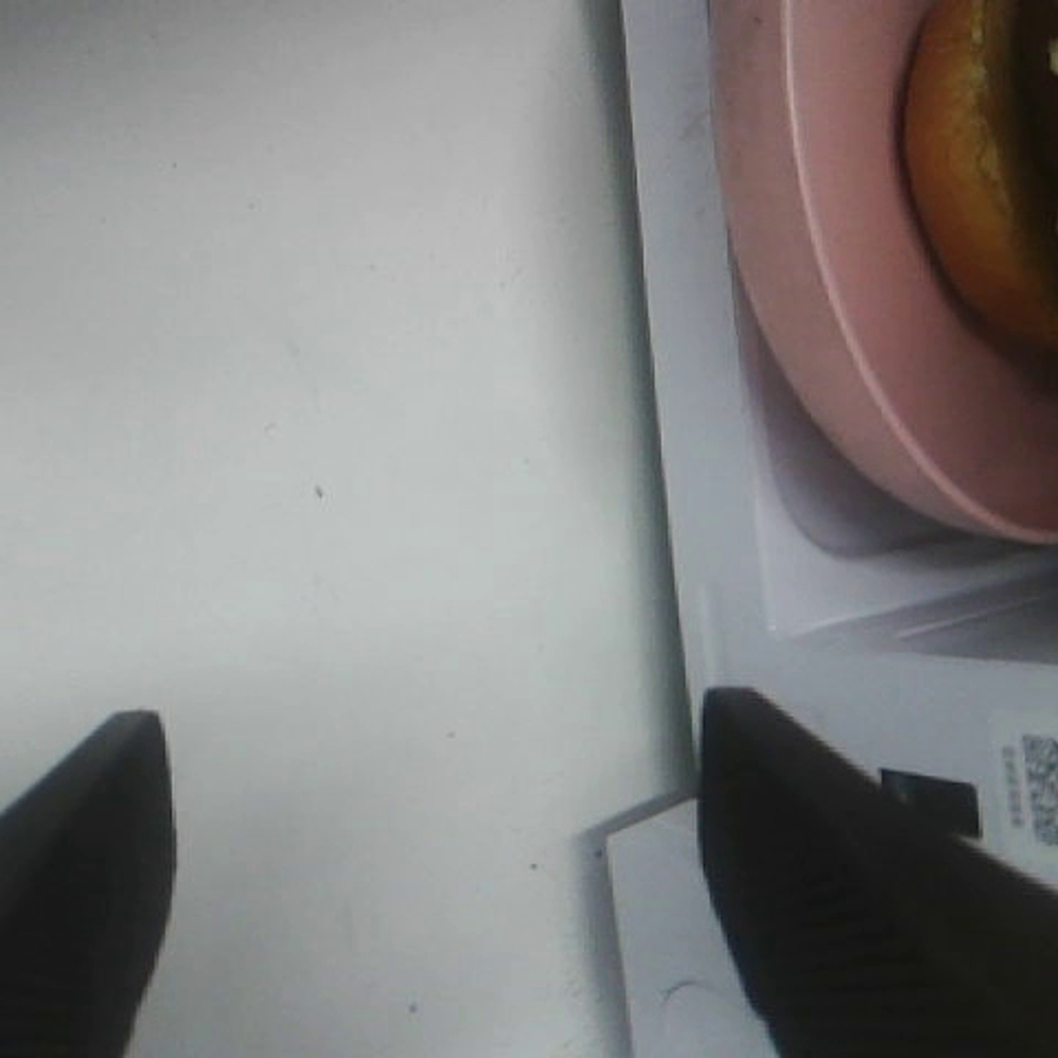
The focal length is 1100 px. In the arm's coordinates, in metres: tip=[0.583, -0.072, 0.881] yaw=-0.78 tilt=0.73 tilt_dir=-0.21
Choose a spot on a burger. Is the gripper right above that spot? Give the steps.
Burger: pixel (1019, 82)
Where the gripper would land: (60, 656)
Error right in the image ≈ 0.212 m
Error up in the image ≈ 0.135 m
Image right, in the arm's axes = (cos(yaw), sin(yaw)) = (cos(-0.78), sin(-0.78)) = (0.711, -0.703)
Image up, in the arm's axes = (-sin(yaw), cos(yaw)) = (0.703, 0.711)
Move = error right × image right + error up × image up = 0.212 × (0.711, -0.703) + 0.135 × (0.703, 0.711) = (0.246, -0.053) m
New position = tip + move = (0.583, -0.072) + (0.246, -0.053) = (0.829, -0.125) m
Length of the move = √(0.246² + (-0.053)²) = 0.252 m
Lined up (within 0.02 m)? 0.252 ≥ 0.02, so no
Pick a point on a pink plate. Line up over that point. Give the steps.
Pink plate: pixel (999, 457)
Where the gripper would land: (60, 656)
Error right in the image ≈ 0.207 m
Error up in the image ≈ 0.041 m
Image right, in the arm's axes = (cos(yaw), sin(yaw)) = (cos(-0.78), sin(-0.78)) = (0.711, -0.703)
Image up, in the arm's axes = (-sin(yaw), cos(yaw)) = (0.703, 0.711)
Move = error right × image right + error up × image up = 0.207 × (0.711, -0.703) + 0.041 × (0.703, 0.711) = (0.176, -0.116) m
New position = tip + move = (0.583, -0.072) + (0.176, -0.116) = (0.759, -0.188) m
Length of the move = √(0.176² + (-0.116)²) = 0.211 m
Lined up already (within 0.02 m)? 0.211 ≥ 0.02, so no
